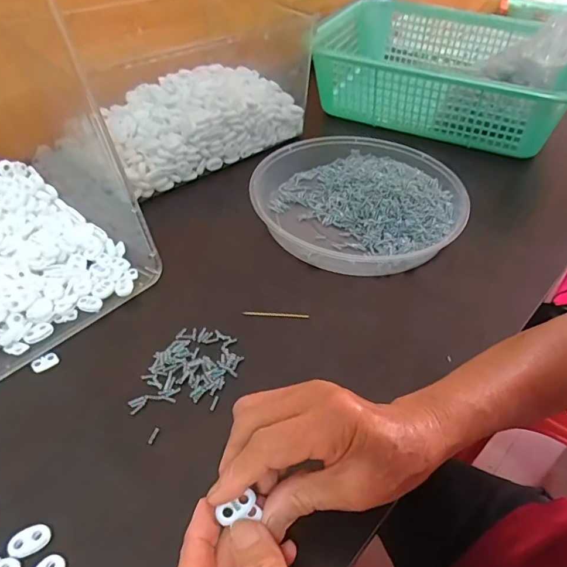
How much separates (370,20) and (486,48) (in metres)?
0.206

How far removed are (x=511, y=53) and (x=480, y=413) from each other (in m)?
0.550

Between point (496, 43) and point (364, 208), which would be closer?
point (364, 208)

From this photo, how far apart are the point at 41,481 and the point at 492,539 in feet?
1.187

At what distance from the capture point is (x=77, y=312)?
415 millimetres

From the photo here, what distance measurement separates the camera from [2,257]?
43.4 centimetres

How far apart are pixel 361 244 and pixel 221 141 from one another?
22.4cm

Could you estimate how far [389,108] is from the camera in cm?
66.1

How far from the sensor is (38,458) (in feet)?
1.057

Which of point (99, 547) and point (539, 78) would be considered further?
point (539, 78)

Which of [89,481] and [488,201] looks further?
[488,201]

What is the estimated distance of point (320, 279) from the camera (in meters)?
0.450

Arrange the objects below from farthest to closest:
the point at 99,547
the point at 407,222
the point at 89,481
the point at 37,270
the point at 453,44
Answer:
the point at 453,44 → the point at 407,222 → the point at 37,270 → the point at 89,481 → the point at 99,547

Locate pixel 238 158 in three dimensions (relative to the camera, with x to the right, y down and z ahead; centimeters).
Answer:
(-5.5, -15.7, 60.6)

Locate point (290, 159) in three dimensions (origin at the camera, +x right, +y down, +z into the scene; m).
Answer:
(0.011, -0.150, 0.571)

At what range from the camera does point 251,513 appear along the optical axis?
0.778 ft

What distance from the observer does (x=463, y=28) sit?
75.8cm

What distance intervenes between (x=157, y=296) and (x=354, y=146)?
0.316 metres

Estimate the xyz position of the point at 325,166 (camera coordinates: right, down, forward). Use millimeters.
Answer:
(56, -147, 587)

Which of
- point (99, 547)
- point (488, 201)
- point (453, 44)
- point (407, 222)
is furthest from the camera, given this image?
point (453, 44)

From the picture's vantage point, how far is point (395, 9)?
805 millimetres

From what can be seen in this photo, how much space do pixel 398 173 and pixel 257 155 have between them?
20.2cm

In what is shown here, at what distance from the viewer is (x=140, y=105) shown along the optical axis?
60.6 centimetres
